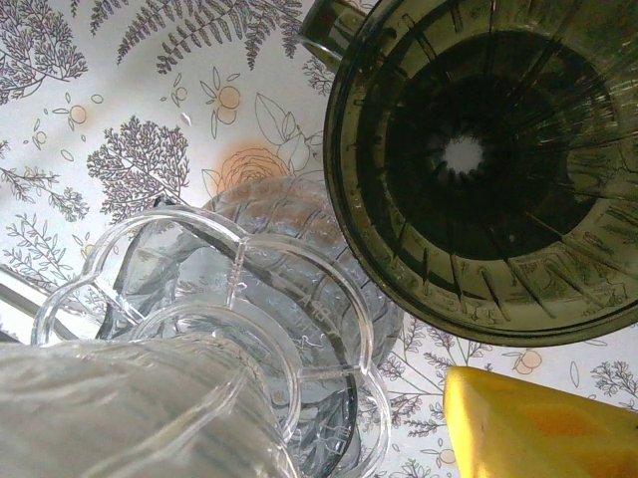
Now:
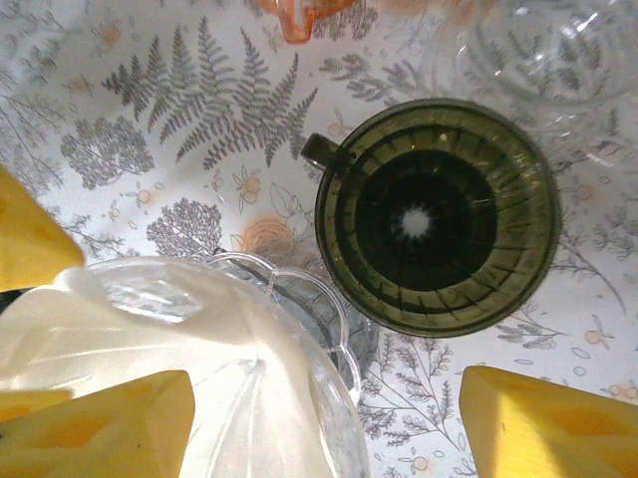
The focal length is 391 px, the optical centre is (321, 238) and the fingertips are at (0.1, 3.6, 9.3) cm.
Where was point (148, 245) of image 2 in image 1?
[91, 183]
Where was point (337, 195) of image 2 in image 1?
[361, 108]
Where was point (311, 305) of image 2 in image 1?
[311, 294]
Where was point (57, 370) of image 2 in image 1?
out of view
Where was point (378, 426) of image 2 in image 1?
[398, 414]
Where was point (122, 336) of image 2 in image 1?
out of view
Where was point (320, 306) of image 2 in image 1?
[327, 291]
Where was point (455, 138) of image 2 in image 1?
[571, 7]
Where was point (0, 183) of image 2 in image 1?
out of view
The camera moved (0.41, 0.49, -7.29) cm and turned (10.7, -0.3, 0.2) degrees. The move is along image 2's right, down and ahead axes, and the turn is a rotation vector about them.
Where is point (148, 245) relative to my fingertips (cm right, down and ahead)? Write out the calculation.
Same point in image 1: (91, 183)
Lens distortion: small
Corrected for the turn = (91, 183) rotated by (-10.7, 0.3, -0.2) degrees = (96, 257)
Shift in x = 96 - 148 = -52 px
Pixels from centre = 96 - 321 = -225 px
Depth = (focal length * move right - pixels from centre * move ahead) / shift = (391 * 0.41 - (-225) * (-7.29)) / (-52) = (160.31 - 1640.25) / (-52) = -1479.94 / (-52) = 28.5 cm
Right of the camera ~ -12.8 cm
Down from the camera ~ 0.5 cm
From the fingertips = (right, down, depth) - fingertips = (-12.8, 0.5, 28.5) - (0.1, 3.6, 9.3) = (-12.9, -3.1, 19.2) cm
Between the fingers? no
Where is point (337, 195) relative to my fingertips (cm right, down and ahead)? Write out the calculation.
Same point in image 1: (361, 108)
Lens distortion: small
Corrected for the turn = (361, 108) rotated by (-10.7, 0.3, -0.2) degrees = (361, 185)
Shift in x = 361 - 337 = 24 px
Pixels from centre = 361 - 321 = 40 px
Depth = (focal length * move right - pixels from centre * move ahead) / shift = (391 * 0.41 - 40 * (-7.29)) / 24 = (160.31 - (-291.6)) / 24 = 451.91 / 24 = 18.8 cm
Right of the camera = (x - centre x) * depth / focal length = (337 - 321) * 18.8 / 391 = 0.8 cm
Down from the camera = (y - centre y) * depth / focal length = (195 - 238) * 18.8 / 391 = -2.1 cm
From the fingertips = (right, down, depth) - fingertips = (0.8, -2.1, 18.8) - (0.1, 3.6, 9.3) = (0.7, -5.7, 9.5) cm
Between the fingers? no
